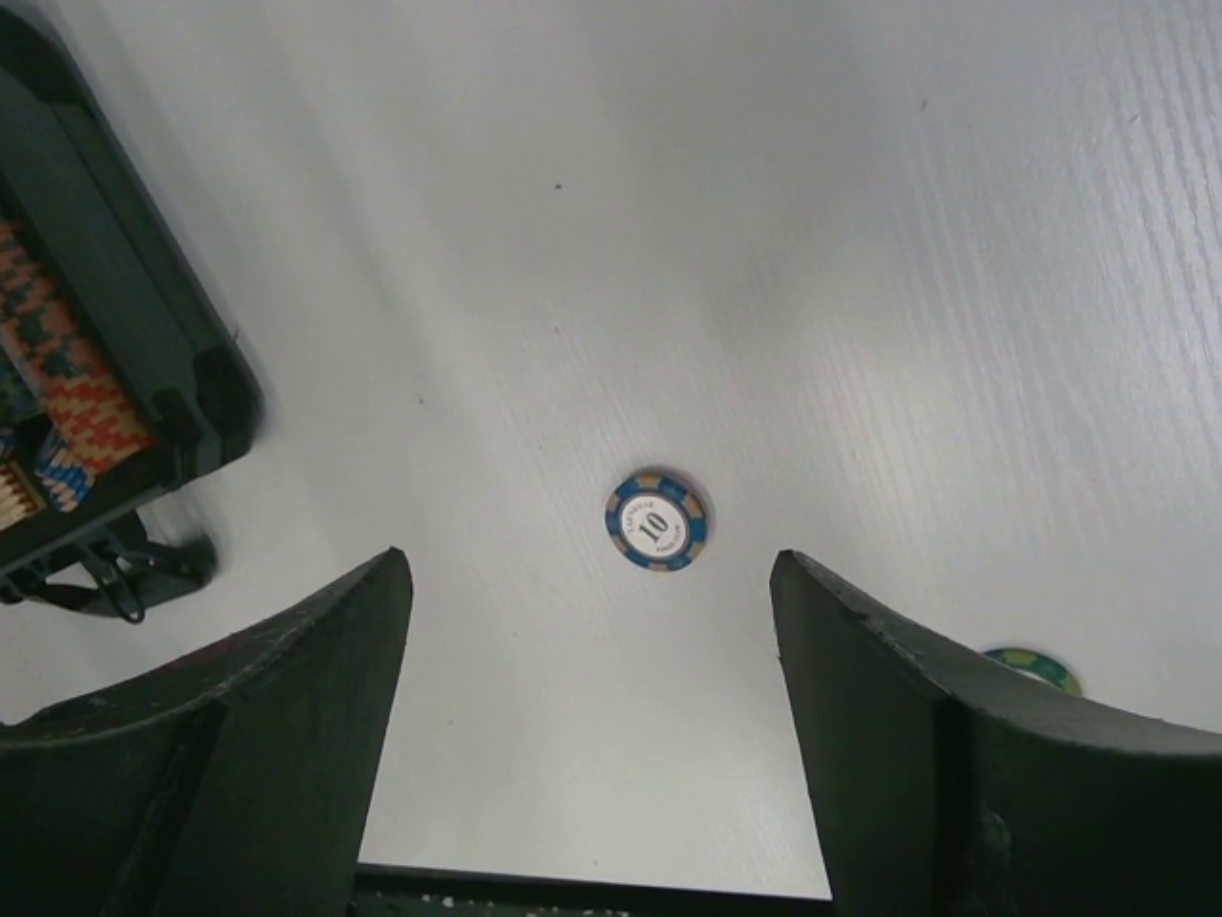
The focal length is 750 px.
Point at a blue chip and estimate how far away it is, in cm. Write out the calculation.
Pixel: (655, 511)
Opposite edges: (621, 484), (693, 557)
Apparent size = sqrt((693 - 621)^2 + (557 - 484)^2) = 103 px
Physical size ≈ 3.9 cm
Distance from the camera = focal length * physical size / apparent size = 750 * 3.9 / 103 = 28.4 cm
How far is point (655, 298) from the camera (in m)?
0.25
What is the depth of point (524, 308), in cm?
27.6
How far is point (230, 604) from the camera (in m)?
0.43
